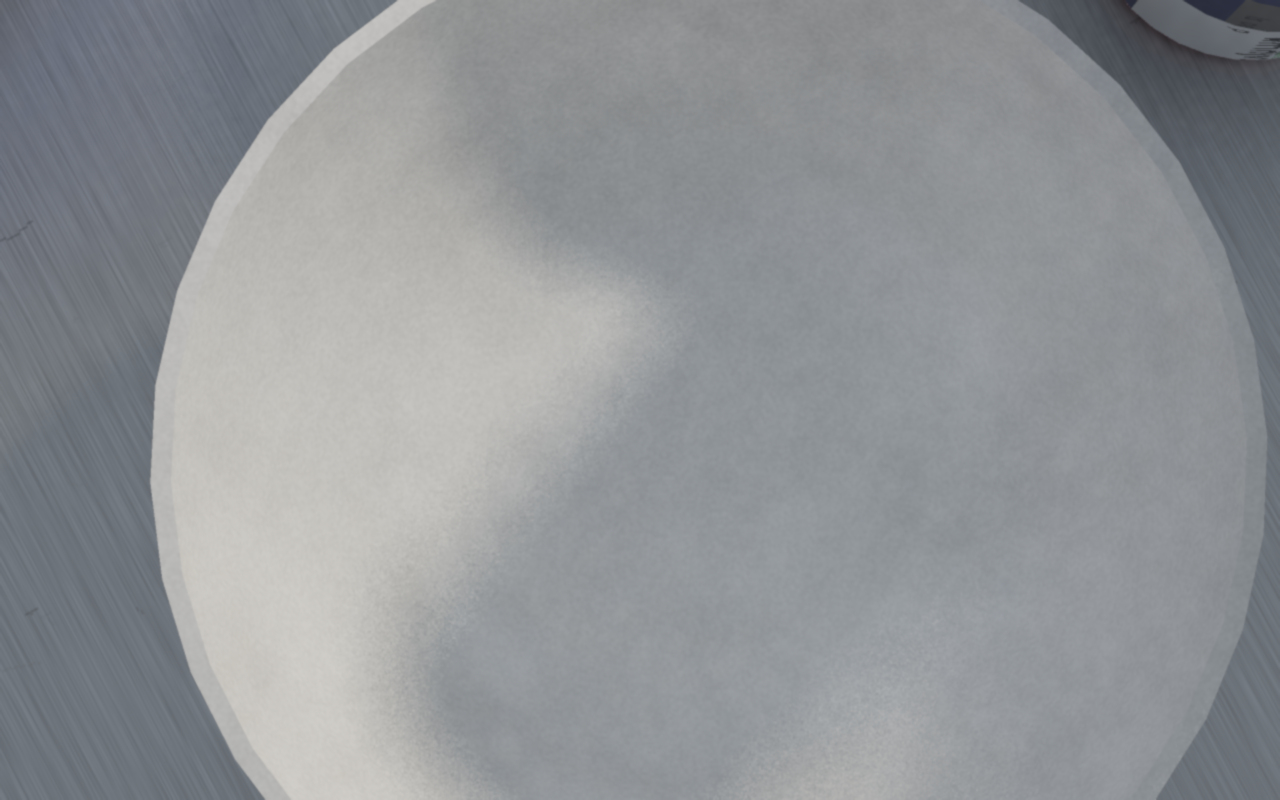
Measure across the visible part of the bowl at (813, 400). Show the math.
Real size ~ 16.2 cm
Opposite edges: (155, 400), (1261, 400)
Size in the image = 1261 - 155 = 1106 px
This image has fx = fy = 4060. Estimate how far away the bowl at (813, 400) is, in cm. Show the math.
Depth = focal length * real size / size in the image = 4060 * 16.2 / 1106 = 59.5 cm
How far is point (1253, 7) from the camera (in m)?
0.591
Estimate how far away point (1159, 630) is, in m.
0.607
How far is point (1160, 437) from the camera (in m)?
0.614
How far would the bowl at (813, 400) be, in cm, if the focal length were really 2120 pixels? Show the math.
Depth = focal length * real size / size in the image = 2120 * 16.2 / 1106 = 31.1 cm
